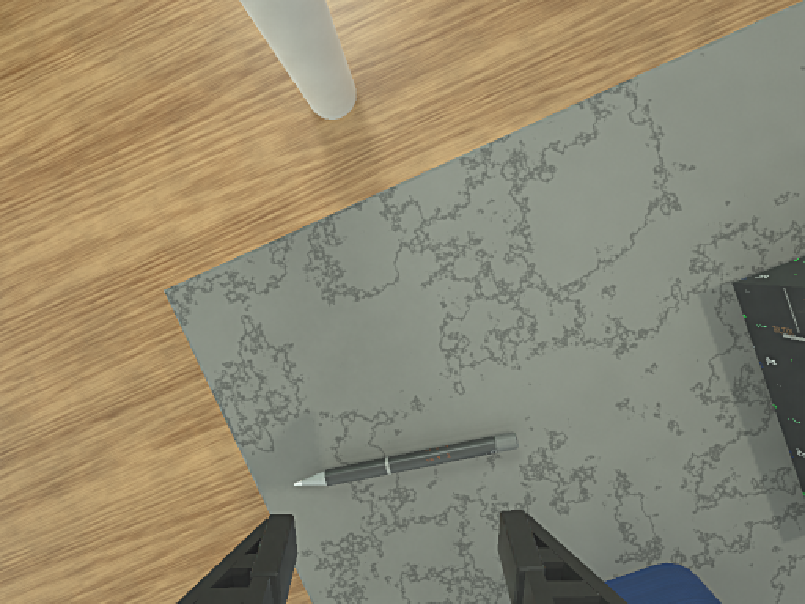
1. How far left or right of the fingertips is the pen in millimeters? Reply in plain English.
Approximately 10 mm to the right.
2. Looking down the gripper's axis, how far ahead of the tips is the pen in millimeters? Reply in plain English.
Around 133 mm forward.
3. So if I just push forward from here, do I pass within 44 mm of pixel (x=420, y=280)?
yes
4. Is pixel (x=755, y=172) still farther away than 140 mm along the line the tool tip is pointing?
yes
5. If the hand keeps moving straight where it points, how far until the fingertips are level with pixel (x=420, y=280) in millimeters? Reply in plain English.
Estimated 165 mm.
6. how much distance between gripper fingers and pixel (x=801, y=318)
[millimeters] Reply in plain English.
218 mm in a straight line.
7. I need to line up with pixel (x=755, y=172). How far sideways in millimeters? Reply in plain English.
Maybe 192 mm to the right.
